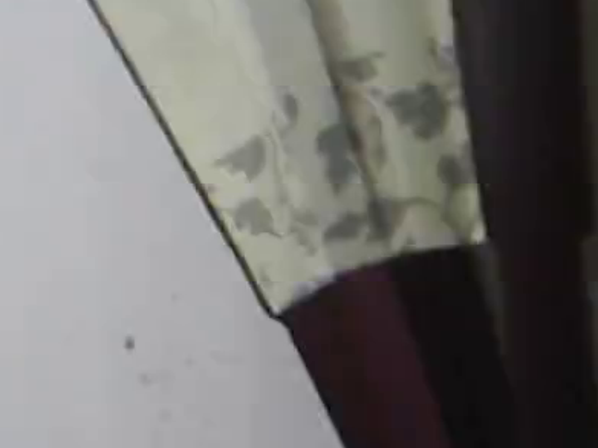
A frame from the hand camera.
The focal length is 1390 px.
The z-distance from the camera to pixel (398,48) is 16.3cm.
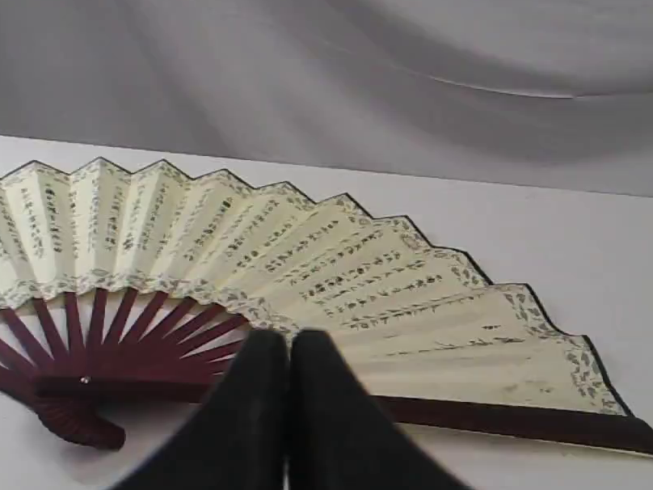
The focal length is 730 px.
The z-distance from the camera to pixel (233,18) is 136.6cm.
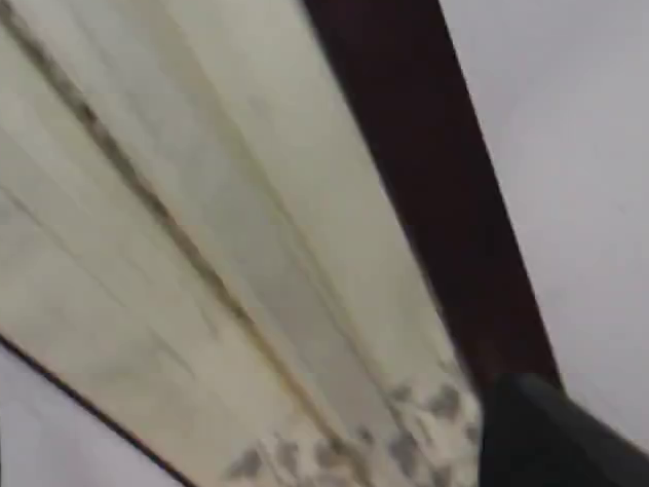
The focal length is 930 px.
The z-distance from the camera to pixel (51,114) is 15.5cm.
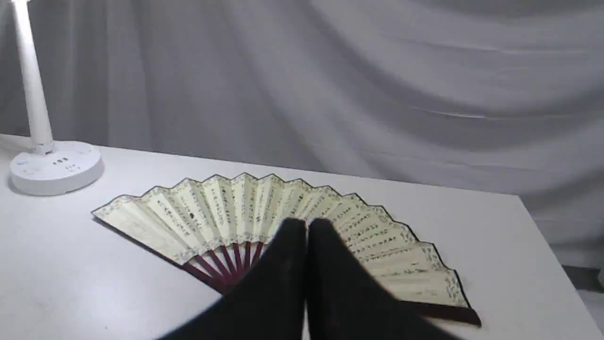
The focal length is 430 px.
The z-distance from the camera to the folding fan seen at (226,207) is 73.6cm.
